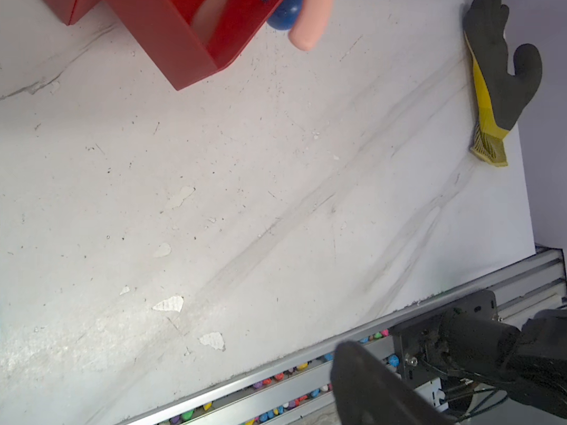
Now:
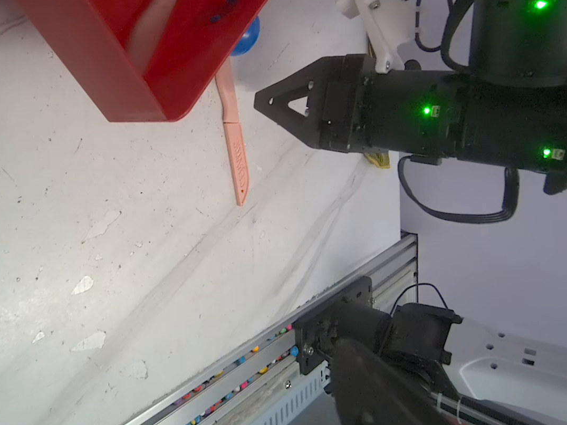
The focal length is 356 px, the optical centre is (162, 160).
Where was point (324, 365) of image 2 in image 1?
[437, 382]
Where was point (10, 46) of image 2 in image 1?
[102, 48]
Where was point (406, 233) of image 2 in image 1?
[545, 248]
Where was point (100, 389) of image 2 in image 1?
[179, 352]
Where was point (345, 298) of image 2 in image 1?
[457, 309]
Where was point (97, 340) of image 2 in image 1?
[175, 303]
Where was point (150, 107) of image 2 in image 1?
[203, 59]
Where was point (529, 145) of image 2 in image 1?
moved
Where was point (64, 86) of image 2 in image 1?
[144, 78]
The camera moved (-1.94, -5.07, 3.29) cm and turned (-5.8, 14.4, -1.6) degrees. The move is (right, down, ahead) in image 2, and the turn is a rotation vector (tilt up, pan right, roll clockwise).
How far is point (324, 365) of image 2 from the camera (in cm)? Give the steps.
Same point in image 1: (437, 382)
Lens distortion: small, but non-square pixels can throw off triangulation
Depth by eye ≈ 50.8 cm
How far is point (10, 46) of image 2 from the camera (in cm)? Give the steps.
Same point in image 1: (102, 48)
Lens distortion: small, but non-square pixels can throw off triangulation
Depth by eye ≈ 24.7 cm
